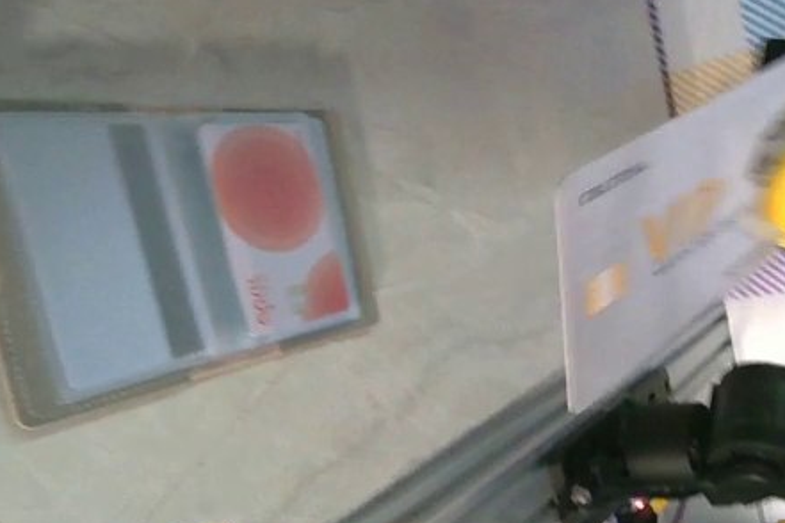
Q1. Length of the reddish card @ x=276, y=212 (longest side)? No need to be exact.
A1. Probably 9 cm.

Q2. Can you see whether the held card @ x=659, y=248 or the reddish card @ x=276, y=212 is farther from the camera?
A2. Looks like the reddish card.

Q3. For this image, determine the depth of the holder. No need to be exact.
A3. I'd say 23 cm.

